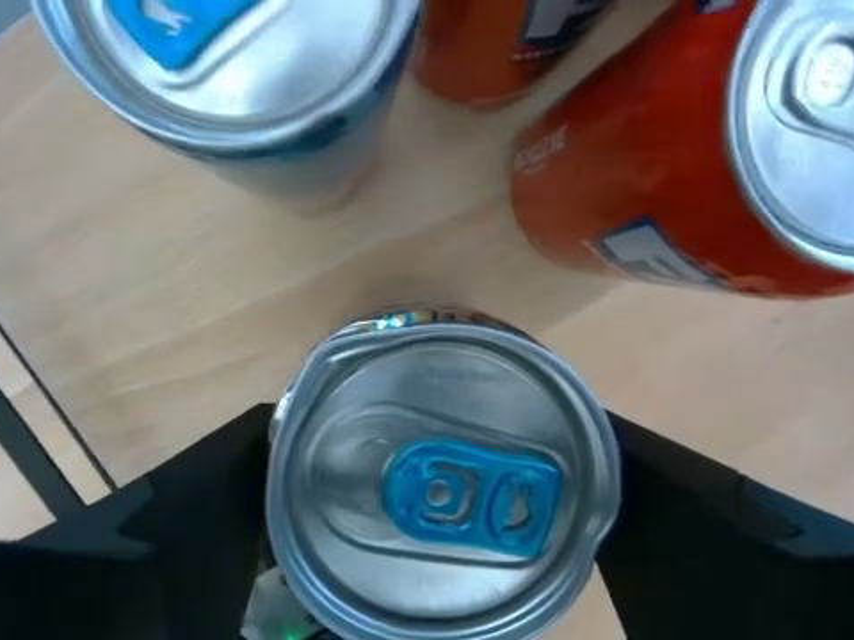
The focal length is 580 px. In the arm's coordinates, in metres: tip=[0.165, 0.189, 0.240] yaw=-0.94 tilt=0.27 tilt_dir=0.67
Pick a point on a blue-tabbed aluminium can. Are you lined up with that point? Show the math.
Blue-tabbed aluminium can: pixel (445, 480)
Spot straight below the gripper: (416, 426)
Gap right in the picture ≈ 0.002 m
Gap up in the picture ≈ -0.001 m
Picture right, in the arm's axes = (cos(yaw), sin(yaw)) = (cos(-0.94), sin(-0.94)) = (0.590, -0.808)
Picture up, in the arm's axes = (-sin(yaw), cos(yaw)) = (0.808, 0.590)
Move = gap right · picture right + gap up · picture up = 0.002 · (0.590, -0.808) + (-0.001) · (0.808, 0.590) = (0.000, -0.002) m
New position = tip + move = (0.165, 0.189) + (0.000, -0.002) = (0.165, 0.187) m
Distance to move = √(0.000² + (-0.002)²) = 0.002 m
Lined up (within 0.02 m)? 0.002 < 0.02, so yes
